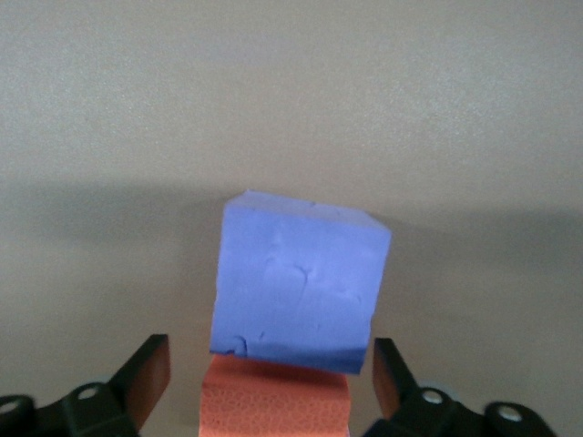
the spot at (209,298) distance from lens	19.3 cm
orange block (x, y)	(273,406)
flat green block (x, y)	not found
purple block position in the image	(300,277)
